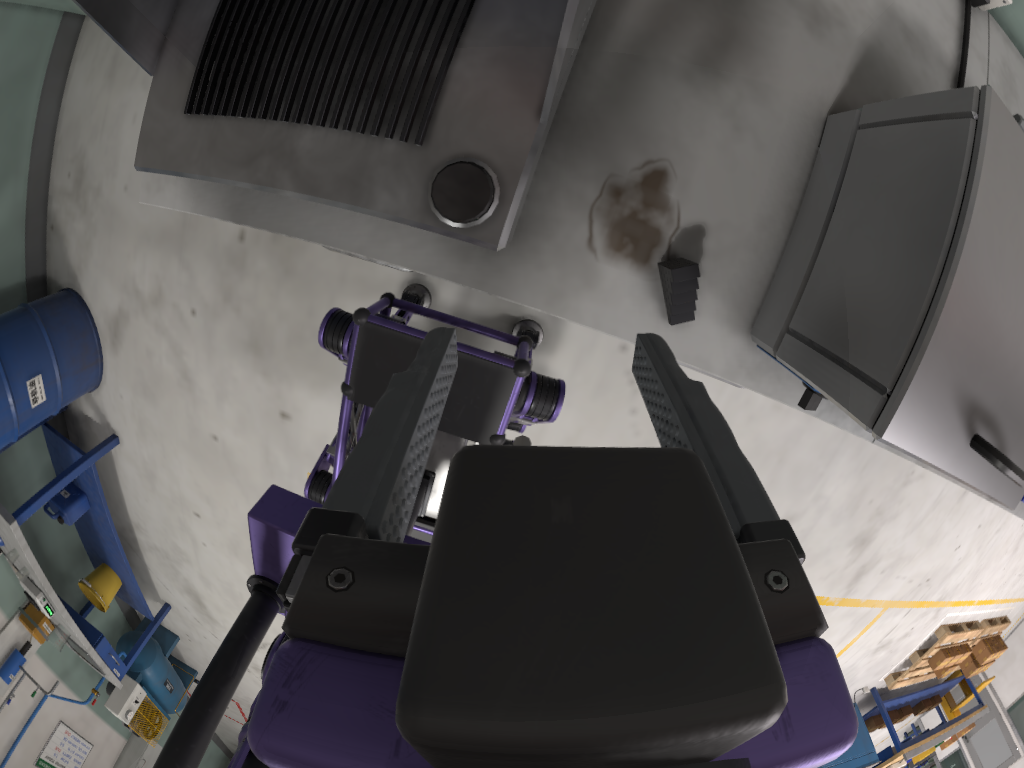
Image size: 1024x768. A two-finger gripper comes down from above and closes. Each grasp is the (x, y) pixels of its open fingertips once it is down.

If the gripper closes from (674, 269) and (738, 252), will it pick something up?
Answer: No

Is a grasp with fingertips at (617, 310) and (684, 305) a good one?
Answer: No

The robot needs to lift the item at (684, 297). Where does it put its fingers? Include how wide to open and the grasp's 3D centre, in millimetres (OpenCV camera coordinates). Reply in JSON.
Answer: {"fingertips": [[655, 300], [702, 289]], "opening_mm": 47, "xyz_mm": [152, -81, 364]}

